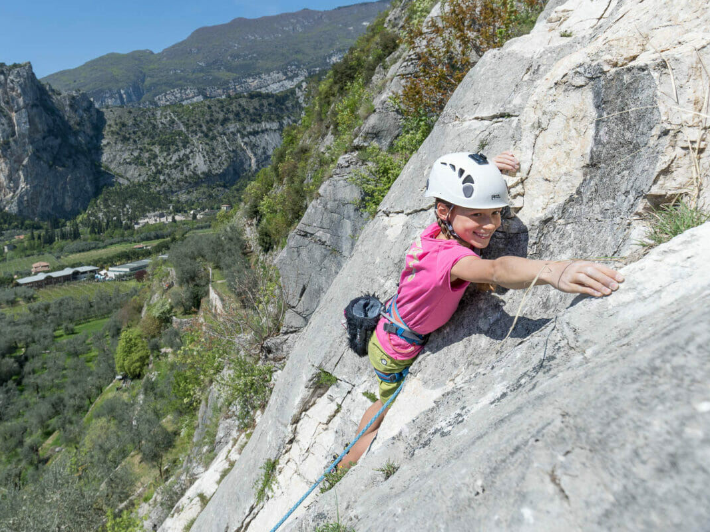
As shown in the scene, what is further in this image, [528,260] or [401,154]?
[401,154]

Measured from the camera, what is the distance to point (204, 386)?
15921 mm

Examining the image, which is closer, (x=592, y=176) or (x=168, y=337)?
(x=592, y=176)

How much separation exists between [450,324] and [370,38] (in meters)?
21.7

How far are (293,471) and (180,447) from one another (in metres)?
16.5

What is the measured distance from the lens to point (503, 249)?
3756mm

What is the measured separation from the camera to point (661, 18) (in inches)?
129

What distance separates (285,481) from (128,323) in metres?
51.3

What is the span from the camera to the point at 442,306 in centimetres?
328

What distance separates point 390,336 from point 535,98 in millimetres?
2894

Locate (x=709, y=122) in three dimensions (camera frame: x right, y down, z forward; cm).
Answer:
(239, -97, 266)

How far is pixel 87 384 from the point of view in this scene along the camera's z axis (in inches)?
1706

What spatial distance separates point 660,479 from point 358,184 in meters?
10.8

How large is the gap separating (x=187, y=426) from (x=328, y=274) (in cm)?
1177

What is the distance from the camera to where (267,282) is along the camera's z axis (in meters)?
15.1

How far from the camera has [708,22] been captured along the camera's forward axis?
2963mm

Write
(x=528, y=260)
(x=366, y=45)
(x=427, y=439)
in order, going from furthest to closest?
(x=366, y=45) > (x=427, y=439) > (x=528, y=260)

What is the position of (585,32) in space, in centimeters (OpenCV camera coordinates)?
(263, -267, 444)

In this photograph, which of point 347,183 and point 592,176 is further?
point 347,183

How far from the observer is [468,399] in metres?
2.78

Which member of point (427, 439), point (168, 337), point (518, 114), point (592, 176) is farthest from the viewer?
point (168, 337)

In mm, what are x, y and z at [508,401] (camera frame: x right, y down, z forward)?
(896, 793, 2260)

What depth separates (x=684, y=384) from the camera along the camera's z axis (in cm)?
128
